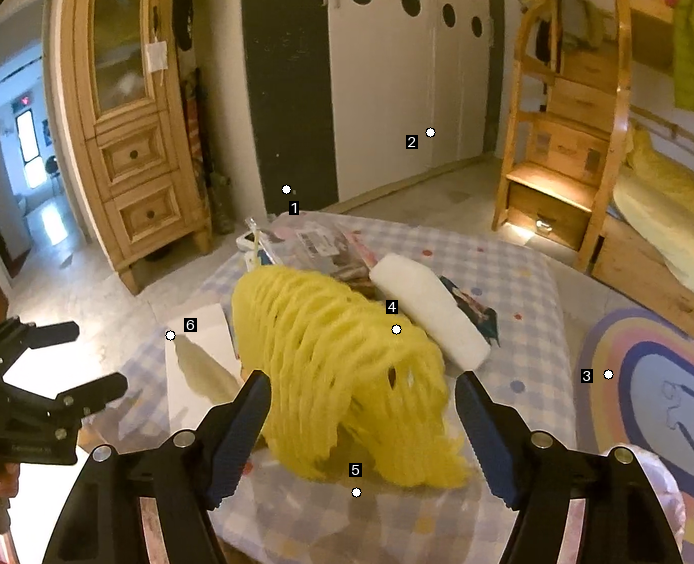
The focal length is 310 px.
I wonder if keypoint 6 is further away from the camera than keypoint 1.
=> No
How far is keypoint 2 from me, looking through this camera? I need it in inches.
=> 66.7 inches
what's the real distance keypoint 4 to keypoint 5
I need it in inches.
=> 6.1 inches
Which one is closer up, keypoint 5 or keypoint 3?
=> Keypoint 5
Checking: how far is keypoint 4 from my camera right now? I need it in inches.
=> 3.8 inches
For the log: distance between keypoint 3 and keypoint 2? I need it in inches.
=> 63.1 inches
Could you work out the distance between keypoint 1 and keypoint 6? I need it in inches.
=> 40.4 inches
